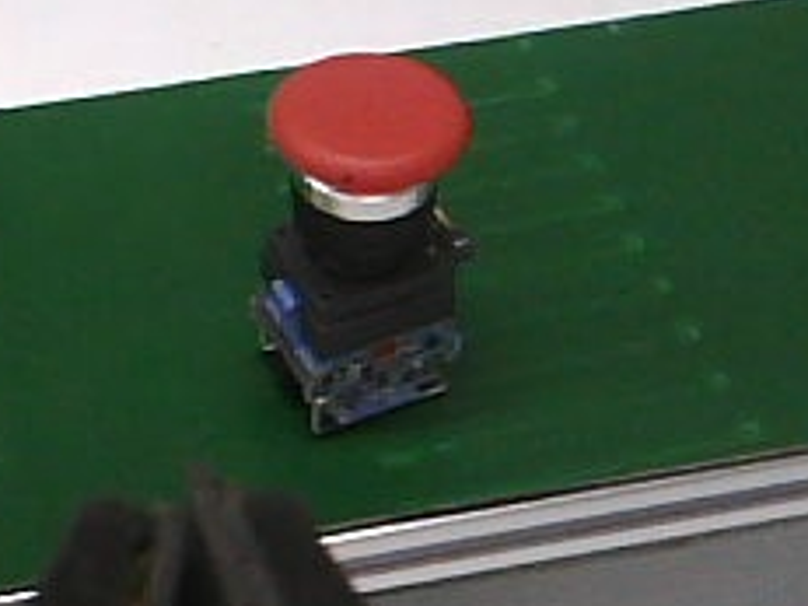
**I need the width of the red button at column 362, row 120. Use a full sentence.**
To fit around the red button at column 362, row 120, the fingers should spread 3.9 centimeters.

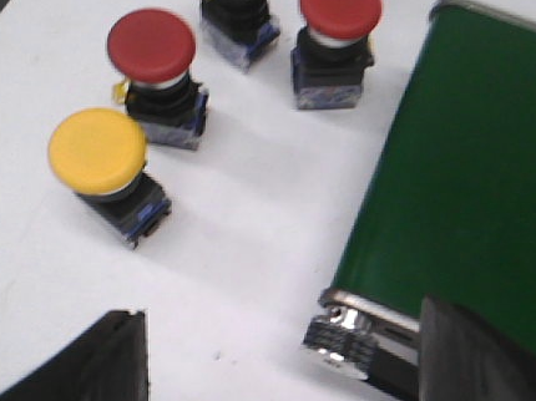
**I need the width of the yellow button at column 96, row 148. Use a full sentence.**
To fit around the yellow button at column 96, row 148, the fingers should spread 3.7 centimeters.

